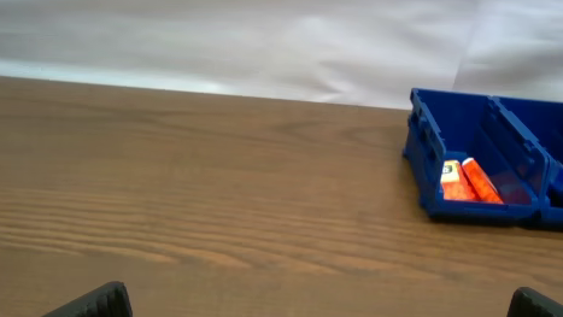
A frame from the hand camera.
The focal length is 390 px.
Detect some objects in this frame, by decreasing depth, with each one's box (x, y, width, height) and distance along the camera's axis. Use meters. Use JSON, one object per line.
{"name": "blue plastic bin", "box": [404, 89, 145, 133], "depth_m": 0.495}
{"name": "orange snack package", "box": [440, 160, 39, 41], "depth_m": 0.395}
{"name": "orange snack package", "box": [462, 158, 41, 46], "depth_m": 0.390}

